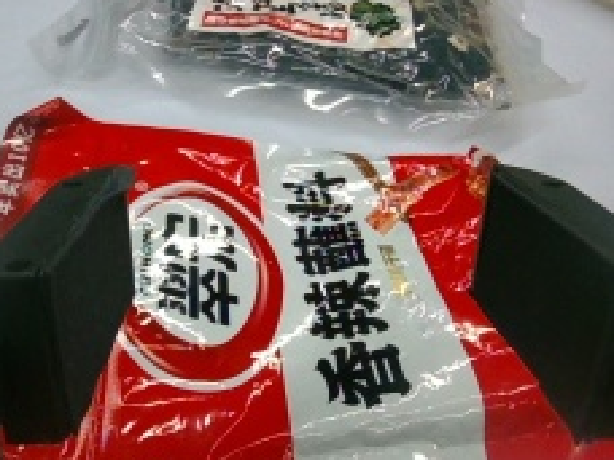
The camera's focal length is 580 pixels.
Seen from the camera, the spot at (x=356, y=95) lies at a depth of 0.290 m.
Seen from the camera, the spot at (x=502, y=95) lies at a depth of 0.300 m.
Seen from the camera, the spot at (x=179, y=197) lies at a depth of 0.221 m.
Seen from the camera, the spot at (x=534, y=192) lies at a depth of 0.100 m.
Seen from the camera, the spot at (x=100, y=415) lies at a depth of 0.160 m.
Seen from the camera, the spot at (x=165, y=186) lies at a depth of 0.223 m.
